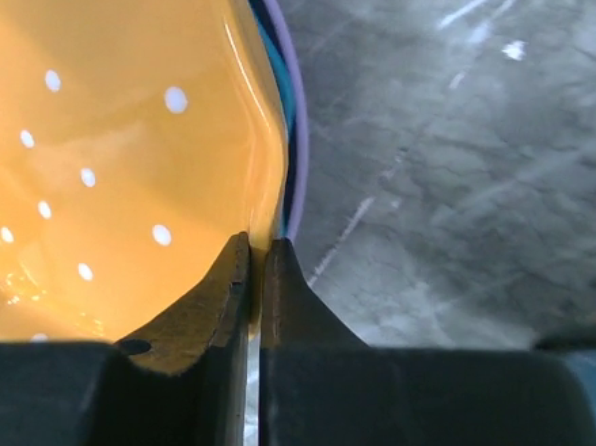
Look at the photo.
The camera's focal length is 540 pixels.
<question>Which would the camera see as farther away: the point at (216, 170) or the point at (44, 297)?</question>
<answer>point at (44, 297)</answer>
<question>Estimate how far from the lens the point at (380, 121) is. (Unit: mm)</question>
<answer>177</answer>
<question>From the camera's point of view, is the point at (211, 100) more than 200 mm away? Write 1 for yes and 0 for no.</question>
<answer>0</answer>
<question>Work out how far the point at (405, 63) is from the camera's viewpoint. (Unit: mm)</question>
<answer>168</answer>
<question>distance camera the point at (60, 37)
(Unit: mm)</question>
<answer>158</answer>
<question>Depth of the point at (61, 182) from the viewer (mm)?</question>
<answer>185</answer>
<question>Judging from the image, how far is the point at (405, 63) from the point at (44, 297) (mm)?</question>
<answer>169</answer>
